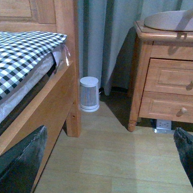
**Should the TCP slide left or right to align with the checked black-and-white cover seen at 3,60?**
Left.

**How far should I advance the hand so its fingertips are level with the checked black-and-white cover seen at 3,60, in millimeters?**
210 millimeters.

